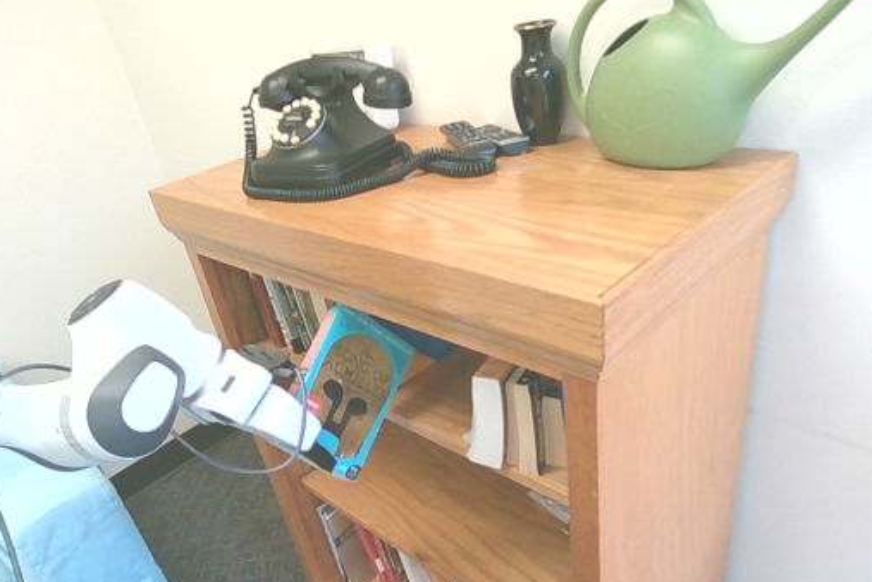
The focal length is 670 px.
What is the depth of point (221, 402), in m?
0.711
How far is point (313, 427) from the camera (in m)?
0.745
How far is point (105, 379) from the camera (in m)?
0.626
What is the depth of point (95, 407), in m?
0.615
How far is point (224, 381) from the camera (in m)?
0.723
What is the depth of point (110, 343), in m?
0.643
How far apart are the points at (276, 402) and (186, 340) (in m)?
0.111
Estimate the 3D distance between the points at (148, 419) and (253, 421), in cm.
10.9
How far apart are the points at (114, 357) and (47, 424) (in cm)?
10.0
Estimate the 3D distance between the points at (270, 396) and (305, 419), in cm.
4.5
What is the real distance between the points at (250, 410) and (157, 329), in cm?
12.2
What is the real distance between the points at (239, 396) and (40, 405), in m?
0.194
